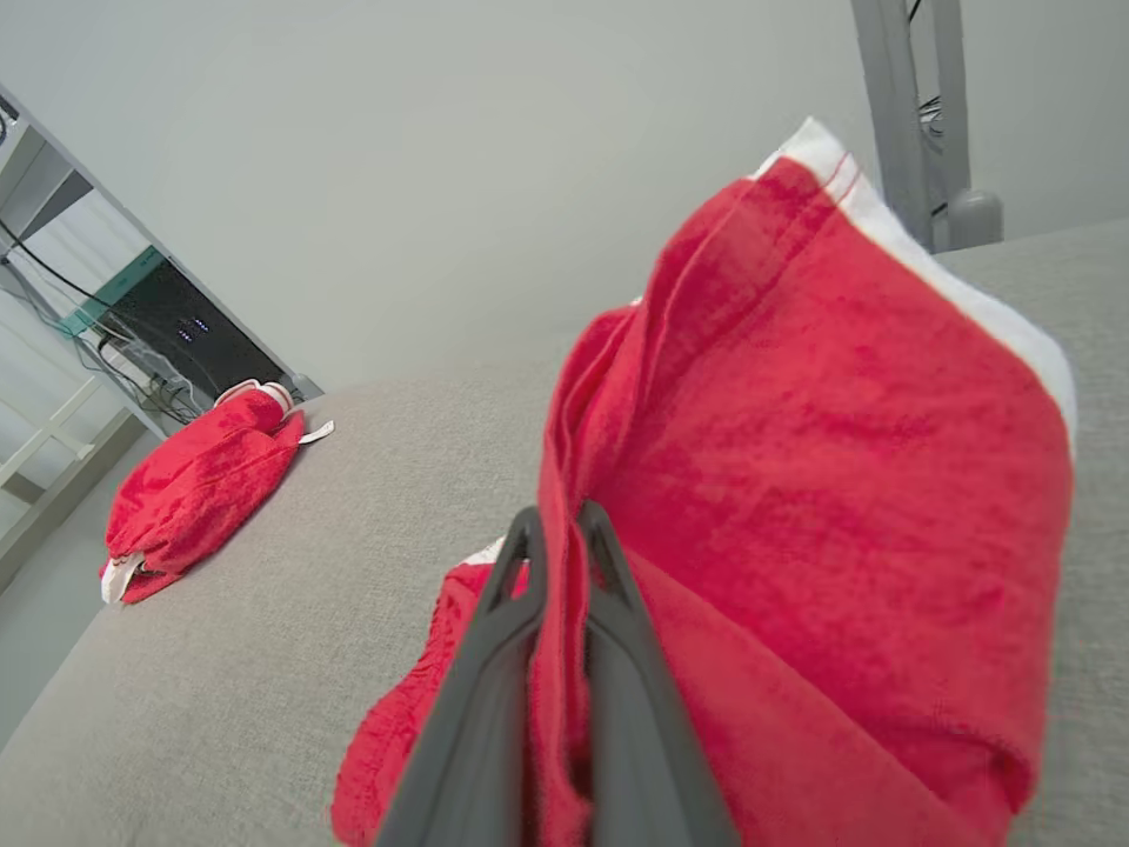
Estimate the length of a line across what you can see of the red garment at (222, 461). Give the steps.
Actual size ≈ 16.9 cm
Edge pixels: (129, 555), (280, 404)
Apparent size = sqrt((280 - 129)^2 + (555 - 404)^2) = 214 px
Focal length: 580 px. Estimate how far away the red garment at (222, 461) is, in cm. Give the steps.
Distance from the camera = focal length * actual size / apparent size = 580 * 16.9 / 214 = 45.8 cm
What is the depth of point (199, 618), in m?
0.38
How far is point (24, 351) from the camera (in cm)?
187.5
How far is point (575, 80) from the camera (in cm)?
51.6
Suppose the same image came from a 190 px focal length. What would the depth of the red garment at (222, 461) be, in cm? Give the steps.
Distance from the camera = focal length * actual size / apparent size = 190 * 16.9 / 214 = 15.0 cm
